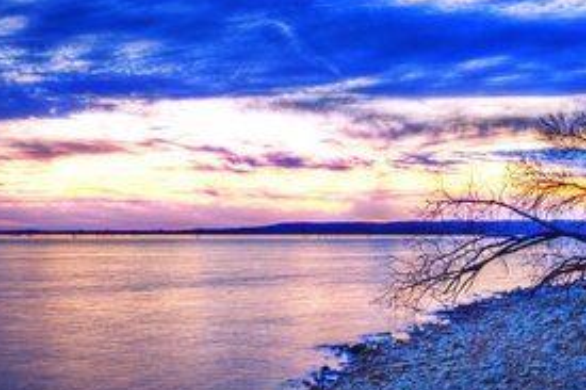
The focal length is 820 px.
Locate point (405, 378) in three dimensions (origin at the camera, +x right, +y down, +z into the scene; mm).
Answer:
(2133, 3488, 15509)

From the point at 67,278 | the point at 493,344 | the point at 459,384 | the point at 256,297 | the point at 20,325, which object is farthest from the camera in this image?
the point at 67,278

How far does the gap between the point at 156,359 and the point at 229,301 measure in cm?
1778

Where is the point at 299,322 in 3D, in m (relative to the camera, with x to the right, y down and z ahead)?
(0.23, 4.82, 30.61)

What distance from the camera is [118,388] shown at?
17.8 metres

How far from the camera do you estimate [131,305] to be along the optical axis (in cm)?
3863

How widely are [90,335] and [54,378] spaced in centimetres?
811

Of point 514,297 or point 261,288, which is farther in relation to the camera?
point 261,288

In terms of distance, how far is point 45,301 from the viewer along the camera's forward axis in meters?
41.1

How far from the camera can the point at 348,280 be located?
57108 millimetres

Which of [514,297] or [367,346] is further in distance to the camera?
[514,297]

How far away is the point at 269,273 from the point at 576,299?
44617 millimetres

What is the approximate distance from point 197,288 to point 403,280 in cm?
3637

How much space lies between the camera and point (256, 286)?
50748 mm

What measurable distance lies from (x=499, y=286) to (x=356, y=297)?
9.65m

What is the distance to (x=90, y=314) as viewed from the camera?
3455 centimetres

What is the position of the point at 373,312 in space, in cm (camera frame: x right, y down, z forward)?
(344, 505, 3516)

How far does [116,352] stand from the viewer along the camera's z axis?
76.5ft

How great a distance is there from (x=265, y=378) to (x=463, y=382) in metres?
6.55

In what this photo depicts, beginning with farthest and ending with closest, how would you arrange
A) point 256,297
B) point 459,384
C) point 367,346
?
point 256,297
point 367,346
point 459,384

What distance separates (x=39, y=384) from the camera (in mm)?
18458

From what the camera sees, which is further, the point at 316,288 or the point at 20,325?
the point at 316,288

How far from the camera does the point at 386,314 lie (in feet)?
113
